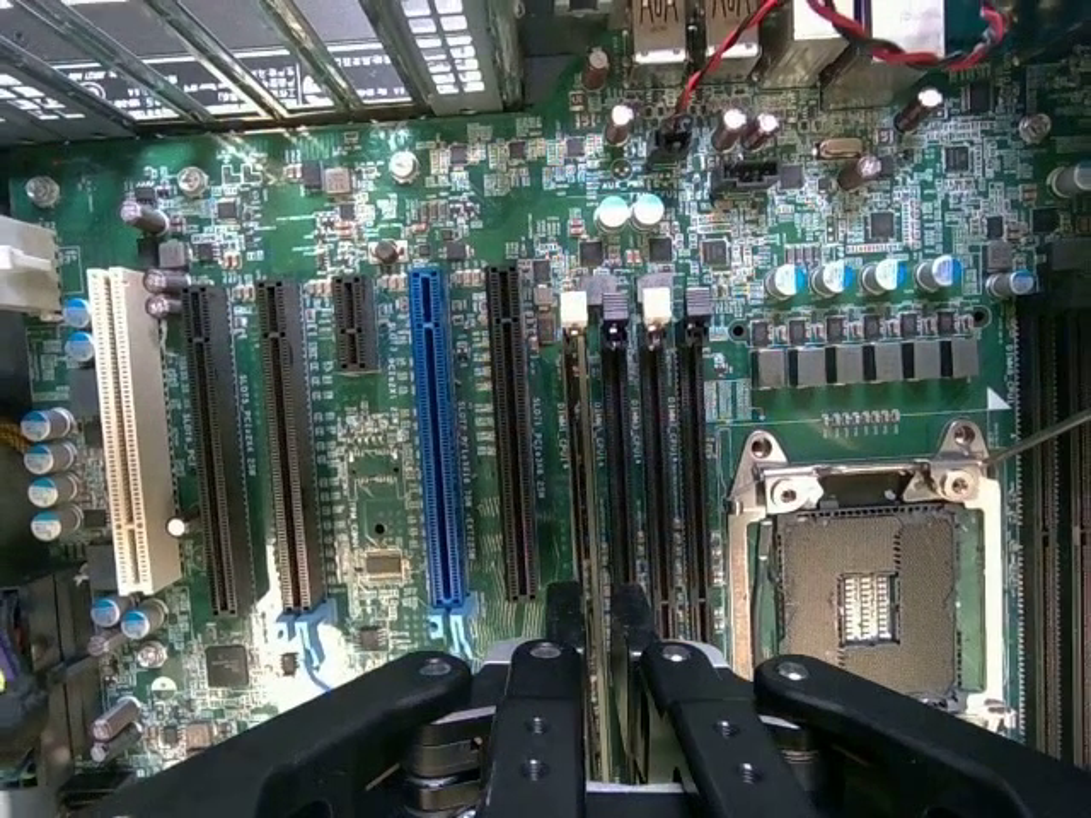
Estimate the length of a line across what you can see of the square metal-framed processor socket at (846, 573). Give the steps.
Physical size ≈ 7.8 cm
Endpoints: (729, 576), (1003, 570)
Apparent size = √((1003 − 729)² + (576 − 570)²) = 274 px
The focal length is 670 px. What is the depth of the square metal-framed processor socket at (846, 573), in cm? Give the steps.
Depth = focal length × physical size / apparent size = 670 × 7.8 / 274 = 19.1 cm
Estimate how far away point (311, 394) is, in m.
0.189
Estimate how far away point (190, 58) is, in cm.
18.4
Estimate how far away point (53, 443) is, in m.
0.185
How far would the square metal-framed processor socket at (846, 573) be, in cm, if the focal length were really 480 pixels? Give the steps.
Depth = focal length × physical size / apparent size = 480 × 7.8 / 274 = 13.7 cm
